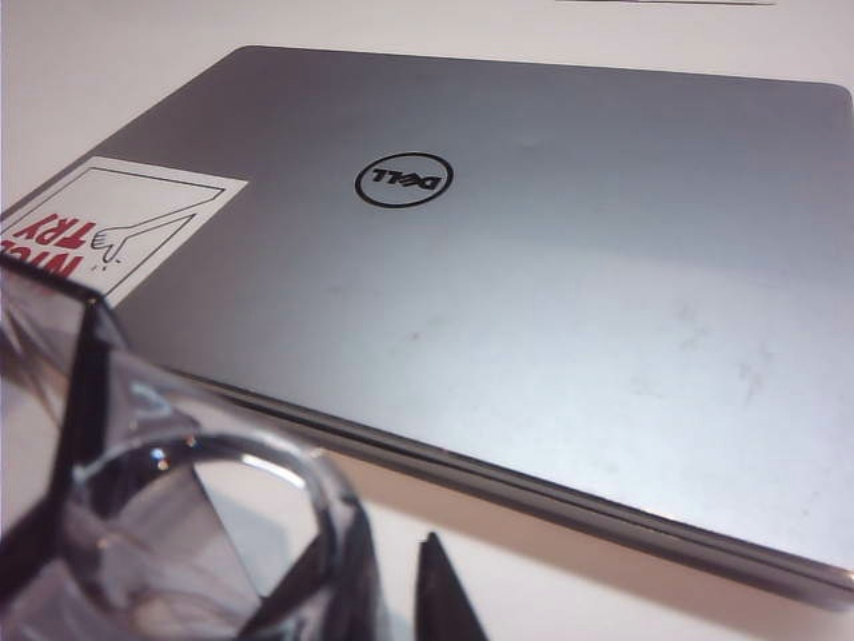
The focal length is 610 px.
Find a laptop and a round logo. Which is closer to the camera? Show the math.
Laptop: pixel (553, 290), depth ≈ 19.1 cm
Round logo: pixel (410, 179), depth ≈ 24.4 cm
Compare the depths: 19.1 < 24.4
Closer to the camera: laptop
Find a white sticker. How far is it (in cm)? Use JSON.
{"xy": [102, 227], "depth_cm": 24.3}
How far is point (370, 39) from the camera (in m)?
0.412
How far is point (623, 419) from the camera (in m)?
0.155
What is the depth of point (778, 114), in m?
0.249
